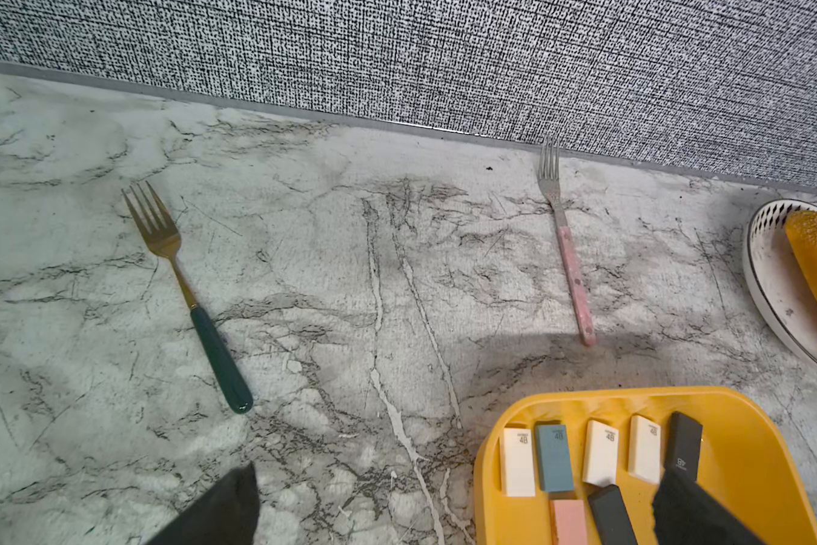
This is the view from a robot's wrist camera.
Am I, at my fingertips, closer than 40 cm to the pink-handled fork at column 571, row 257?
Yep
Align with the box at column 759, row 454: left or right?
Right
How far is the green-handled fork at column 186, row 289 beyond where the jaws currently end, along the gripper axis? (in cm)
20.6 cm
